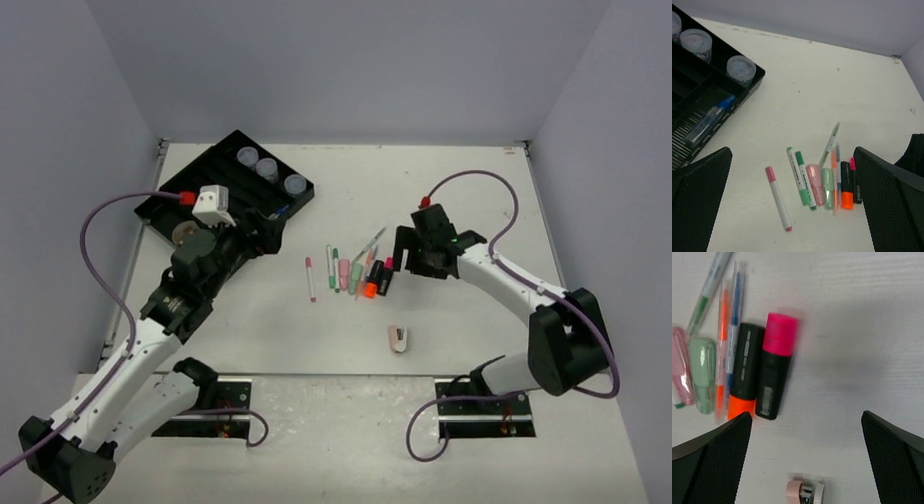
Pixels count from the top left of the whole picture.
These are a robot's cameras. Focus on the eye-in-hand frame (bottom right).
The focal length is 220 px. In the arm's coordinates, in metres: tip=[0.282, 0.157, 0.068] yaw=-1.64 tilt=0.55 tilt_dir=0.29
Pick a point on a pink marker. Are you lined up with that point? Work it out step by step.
Pink marker: at (774, 364)
Spot straight below the gripper: (821, 382)
Gap right in the image ≈ -0.040 m
Gap up in the image ≈ 0.019 m
Image right, in the arm's axes = (cos(yaw), sin(yaw)) = (cos(-1.64), sin(-1.64)) = (-0.069, -0.998)
Image up, in the arm's axes = (-sin(yaw), cos(yaw)) = (0.998, -0.069)
Move = gap right × image right + gap up × image up = -0.040 × (-0.069, -0.998) + 0.019 × (0.998, -0.069) = (0.022, 0.039) m
Goal = tip + move = (0.282, 0.157) + (0.022, 0.039) = (0.304, 0.196) m
Length of the move = √(0.022² + 0.039²) = 0.045 m
Lined up (within 0.02 m)? 0.045 ≥ 0.02, so no
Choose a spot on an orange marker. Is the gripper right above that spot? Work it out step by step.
Orange marker: at (742, 373)
Spot straight below the gripper: (821, 382)
Gap right in the image ≈ -0.073 m
Gap up in the image ≈ 0.008 m
Image right, in the arm's axes = (cos(yaw), sin(yaw)) = (cos(-1.64), sin(-1.64)) = (-0.069, -0.998)
Image up, in the arm's axes = (-sin(yaw), cos(yaw)) = (0.998, -0.069)
Move = gap right × image right + gap up × image up = -0.073 × (-0.069, -0.998) + 0.008 × (0.998, -0.069) = (0.013, 0.072) m
Goal = tip + move = (0.282, 0.157) + (0.013, 0.072) = (0.295, 0.229) m
Length of the move = √(0.013² + 0.072²) = 0.073 m
Lined up (within 0.02 m)? 0.073 ≥ 0.02, so no
